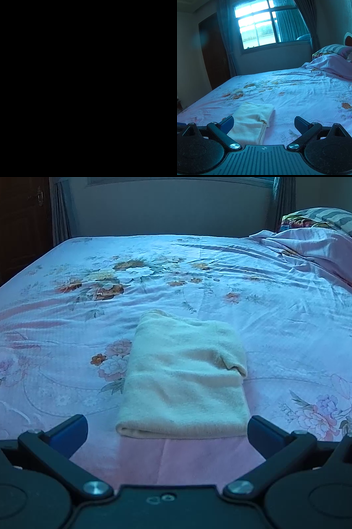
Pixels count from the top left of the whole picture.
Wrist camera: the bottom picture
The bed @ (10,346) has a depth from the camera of 49.0 centimeters.
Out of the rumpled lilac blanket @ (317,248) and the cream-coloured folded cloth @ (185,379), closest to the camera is the cream-coloured folded cloth.
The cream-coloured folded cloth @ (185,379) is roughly 17.9 centimeters across.
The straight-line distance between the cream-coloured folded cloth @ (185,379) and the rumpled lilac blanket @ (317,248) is 92.7 centimeters.
